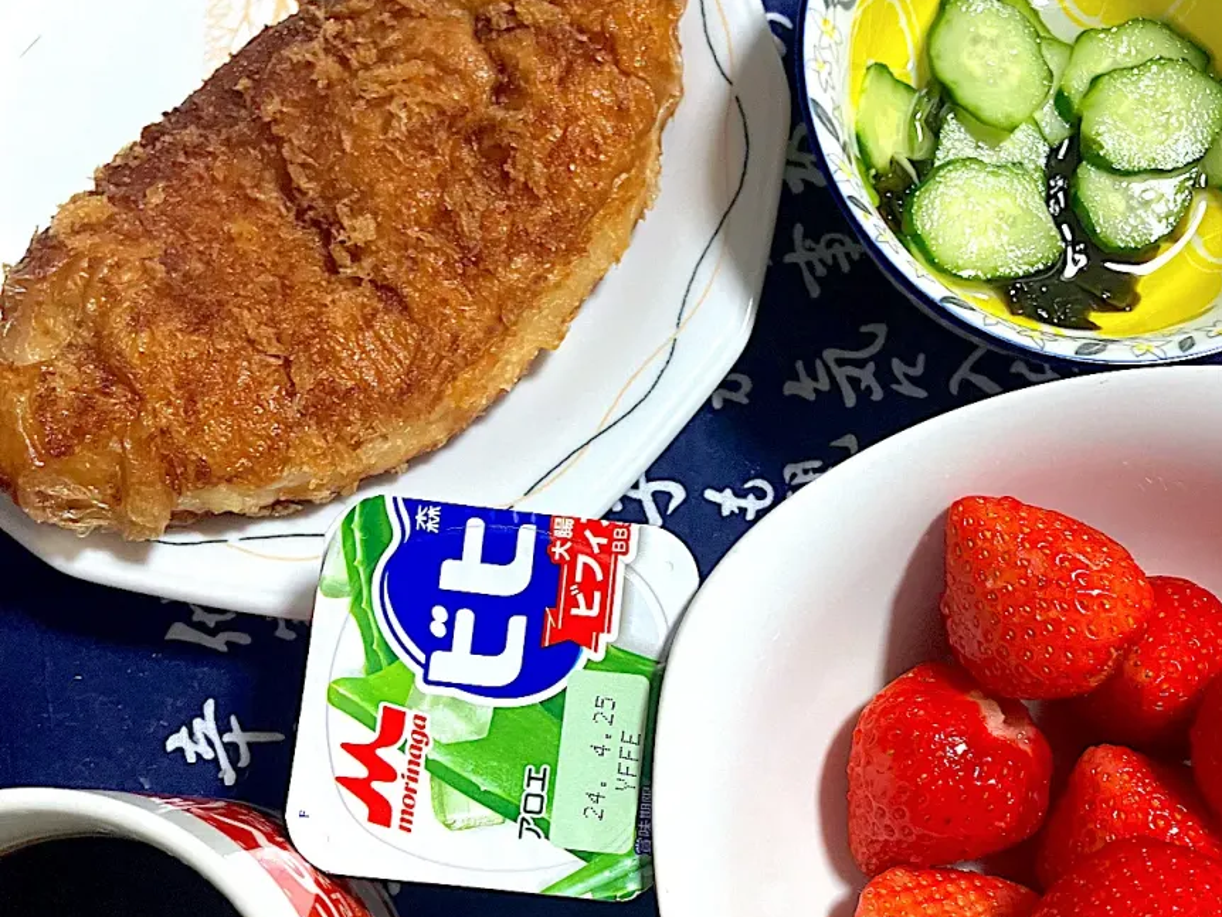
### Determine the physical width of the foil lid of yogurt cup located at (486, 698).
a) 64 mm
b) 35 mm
a

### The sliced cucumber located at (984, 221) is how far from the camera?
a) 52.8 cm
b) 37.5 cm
b

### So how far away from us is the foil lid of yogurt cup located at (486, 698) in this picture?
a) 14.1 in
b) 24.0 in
a

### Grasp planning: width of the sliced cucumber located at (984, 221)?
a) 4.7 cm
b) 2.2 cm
b

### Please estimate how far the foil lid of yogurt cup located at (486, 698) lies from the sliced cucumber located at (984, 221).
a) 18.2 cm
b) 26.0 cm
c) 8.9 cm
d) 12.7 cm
d

